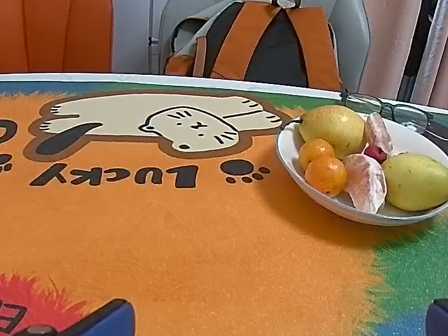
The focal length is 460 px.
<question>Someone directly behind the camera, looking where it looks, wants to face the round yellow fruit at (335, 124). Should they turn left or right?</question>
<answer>right</answer>
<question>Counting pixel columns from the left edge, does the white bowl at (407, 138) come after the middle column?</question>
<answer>yes</answer>
